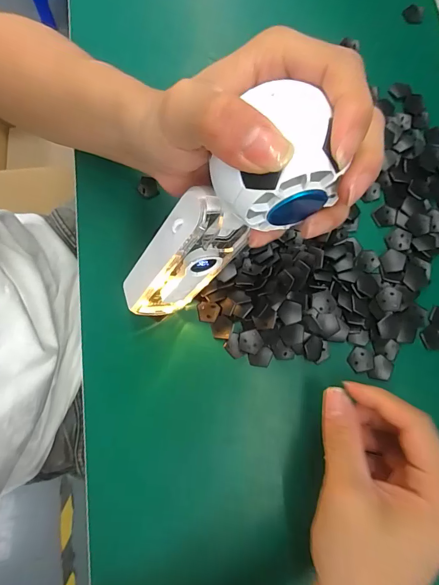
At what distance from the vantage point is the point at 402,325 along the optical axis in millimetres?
262

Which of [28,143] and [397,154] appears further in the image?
[28,143]

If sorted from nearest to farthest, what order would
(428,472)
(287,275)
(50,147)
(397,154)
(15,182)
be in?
(428,472), (287,275), (397,154), (15,182), (50,147)

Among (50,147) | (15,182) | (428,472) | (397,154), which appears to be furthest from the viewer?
(50,147)

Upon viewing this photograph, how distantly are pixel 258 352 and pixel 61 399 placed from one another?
0.829 ft

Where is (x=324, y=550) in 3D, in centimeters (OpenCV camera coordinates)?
(5.3, 13.1, 17.6)

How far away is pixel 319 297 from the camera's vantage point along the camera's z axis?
26.5 cm

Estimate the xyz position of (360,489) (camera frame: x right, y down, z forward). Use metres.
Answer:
(0.073, 0.102, 0.179)

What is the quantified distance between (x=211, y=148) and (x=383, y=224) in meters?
0.21

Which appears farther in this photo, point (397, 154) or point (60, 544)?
point (60, 544)

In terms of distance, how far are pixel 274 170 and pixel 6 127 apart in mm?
1337

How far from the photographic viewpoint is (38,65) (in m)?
0.25

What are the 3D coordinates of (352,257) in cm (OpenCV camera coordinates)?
(10.5, -2.8, 27.4)

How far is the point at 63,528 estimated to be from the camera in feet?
3.01

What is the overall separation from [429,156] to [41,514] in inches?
45.93

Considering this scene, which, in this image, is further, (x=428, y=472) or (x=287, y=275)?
(x=287, y=275)

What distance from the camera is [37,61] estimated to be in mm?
250

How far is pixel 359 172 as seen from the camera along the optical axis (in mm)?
140

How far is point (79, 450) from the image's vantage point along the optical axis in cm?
41.1

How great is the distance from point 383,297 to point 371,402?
0.09 metres

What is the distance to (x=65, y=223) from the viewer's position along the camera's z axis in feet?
1.60

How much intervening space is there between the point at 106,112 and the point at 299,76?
0.409 ft

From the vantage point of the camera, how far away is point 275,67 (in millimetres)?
149
